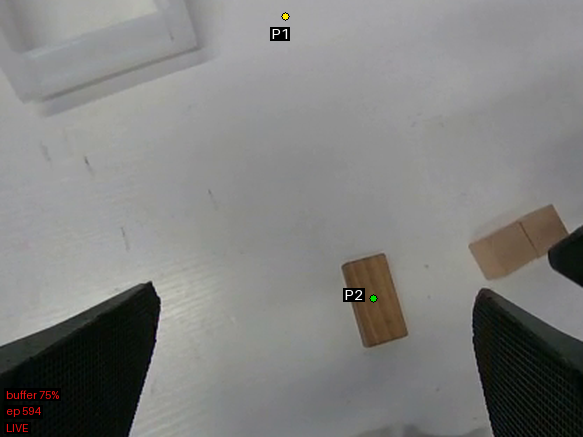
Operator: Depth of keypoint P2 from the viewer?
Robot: Approximately 37 cm
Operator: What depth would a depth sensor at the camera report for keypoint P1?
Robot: Approximately 43 cm
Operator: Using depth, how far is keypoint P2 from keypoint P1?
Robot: Approximately 23 cm
